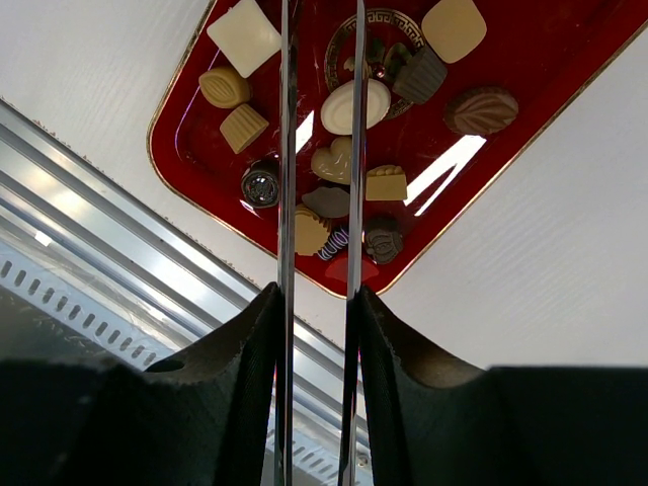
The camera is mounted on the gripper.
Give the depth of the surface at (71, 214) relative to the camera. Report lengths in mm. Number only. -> 261
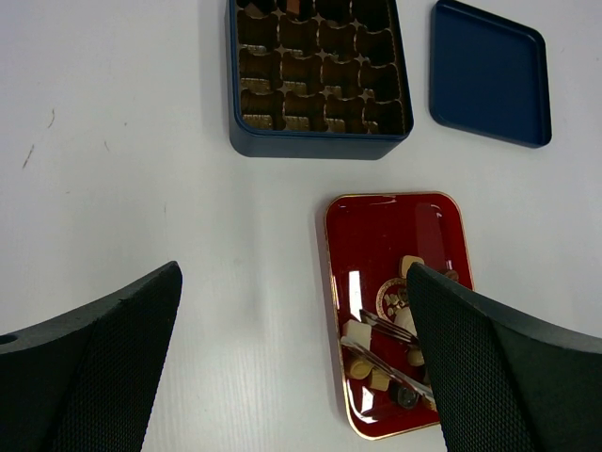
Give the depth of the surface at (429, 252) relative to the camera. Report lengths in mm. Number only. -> 416
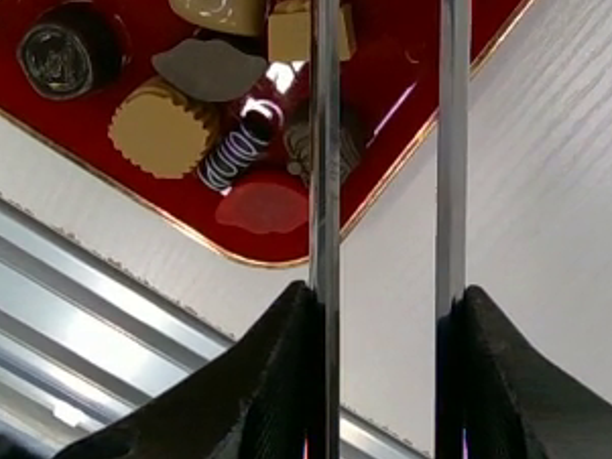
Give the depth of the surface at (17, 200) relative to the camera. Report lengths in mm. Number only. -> 289
